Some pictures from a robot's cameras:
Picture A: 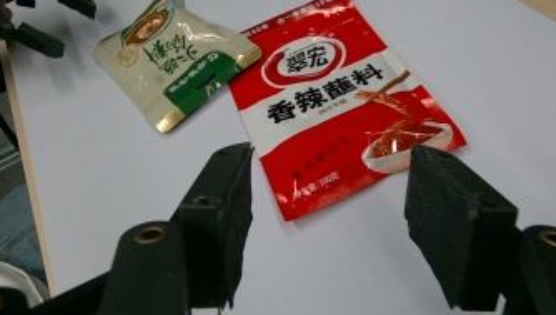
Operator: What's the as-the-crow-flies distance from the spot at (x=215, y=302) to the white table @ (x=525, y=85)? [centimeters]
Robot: Approx. 33.7 centimeters.
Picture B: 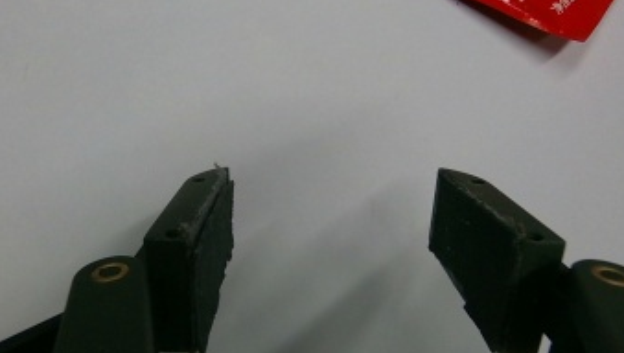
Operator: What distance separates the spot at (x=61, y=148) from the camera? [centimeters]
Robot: Approx. 12.9 centimeters.
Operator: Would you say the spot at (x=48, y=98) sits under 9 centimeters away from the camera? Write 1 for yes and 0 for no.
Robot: 0
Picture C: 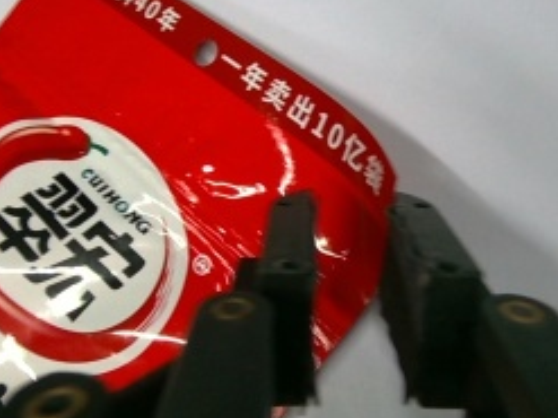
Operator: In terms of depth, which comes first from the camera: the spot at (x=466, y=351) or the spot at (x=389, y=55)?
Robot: The spot at (x=466, y=351).
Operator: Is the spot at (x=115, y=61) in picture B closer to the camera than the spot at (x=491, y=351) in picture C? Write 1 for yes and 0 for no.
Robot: 0
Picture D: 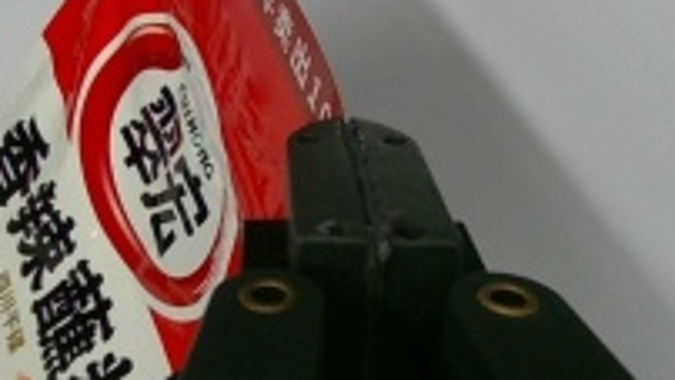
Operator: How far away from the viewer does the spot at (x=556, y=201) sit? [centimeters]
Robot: Approx. 25.0 centimeters.
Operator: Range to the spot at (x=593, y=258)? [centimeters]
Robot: Approx. 24.3 centimeters.
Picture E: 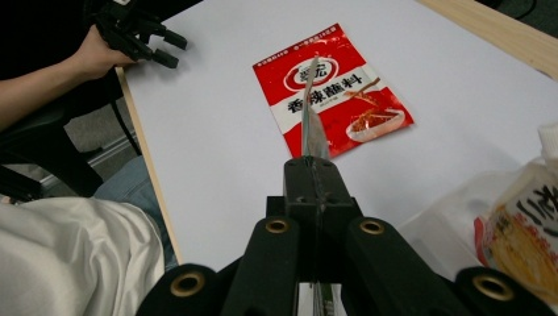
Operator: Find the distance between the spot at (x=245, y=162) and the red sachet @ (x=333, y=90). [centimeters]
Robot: Approx. 16.3 centimeters.
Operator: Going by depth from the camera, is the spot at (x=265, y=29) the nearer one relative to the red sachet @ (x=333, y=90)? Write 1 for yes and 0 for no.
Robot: 0
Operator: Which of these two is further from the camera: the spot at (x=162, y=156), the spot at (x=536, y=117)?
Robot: The spot at (x=162, y=156).
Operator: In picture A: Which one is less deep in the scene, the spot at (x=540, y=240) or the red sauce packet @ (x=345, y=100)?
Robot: The spot at (x=540, y=240).
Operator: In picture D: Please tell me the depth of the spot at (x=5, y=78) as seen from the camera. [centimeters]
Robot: Approx. 29.0 centimeters.
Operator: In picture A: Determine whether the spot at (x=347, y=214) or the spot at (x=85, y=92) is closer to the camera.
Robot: The spot at (x=347, y=214).
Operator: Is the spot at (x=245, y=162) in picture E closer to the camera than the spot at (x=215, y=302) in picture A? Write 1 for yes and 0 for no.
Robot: 0
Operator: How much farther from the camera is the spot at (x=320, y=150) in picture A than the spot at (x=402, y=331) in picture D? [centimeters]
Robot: 20.8 centimeters.
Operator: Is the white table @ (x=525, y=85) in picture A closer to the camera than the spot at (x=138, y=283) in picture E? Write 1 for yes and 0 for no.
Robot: 1
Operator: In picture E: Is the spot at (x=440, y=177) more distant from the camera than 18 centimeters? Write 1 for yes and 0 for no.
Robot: 1
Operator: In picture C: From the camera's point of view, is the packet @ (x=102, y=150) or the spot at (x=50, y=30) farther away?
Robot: The spot at (x=50, y=30).
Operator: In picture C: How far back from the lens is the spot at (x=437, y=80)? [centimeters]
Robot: Approx. 12.5 centimeters.
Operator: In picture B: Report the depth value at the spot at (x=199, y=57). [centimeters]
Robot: Approx. 15.6 centimeters.
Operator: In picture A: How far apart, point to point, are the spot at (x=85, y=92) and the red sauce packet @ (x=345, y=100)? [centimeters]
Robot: Approx. 28.3 centimeters.
